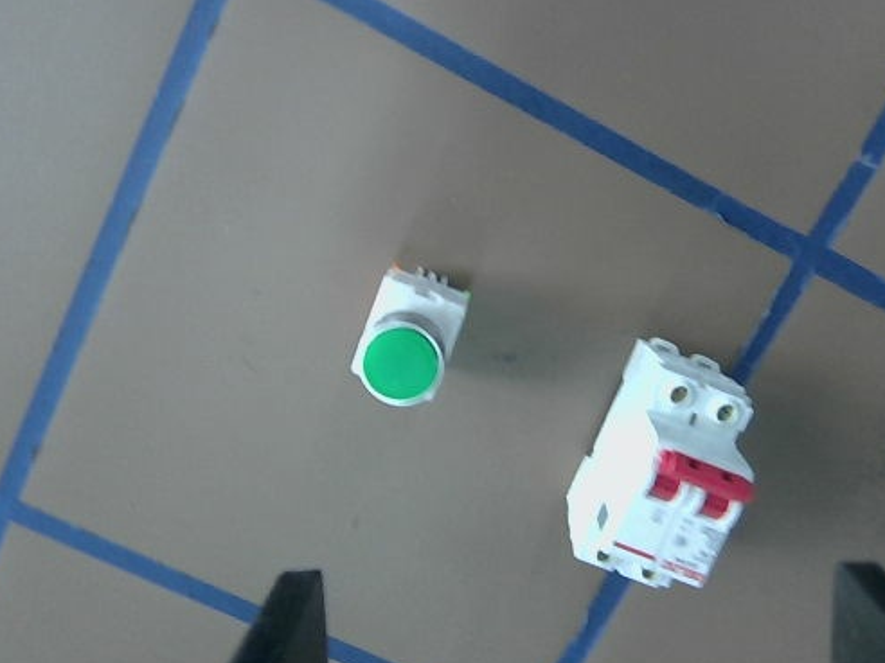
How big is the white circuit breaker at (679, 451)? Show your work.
Real size ~ 8.2 cm
Endpoints: (623, 574), (718, 367)
Size in the image = sqrt((718 - 623)**2 + (574 - 367)**2) = 228 px
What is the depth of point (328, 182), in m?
0.309
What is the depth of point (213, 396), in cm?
32.5
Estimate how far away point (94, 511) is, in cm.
33.4
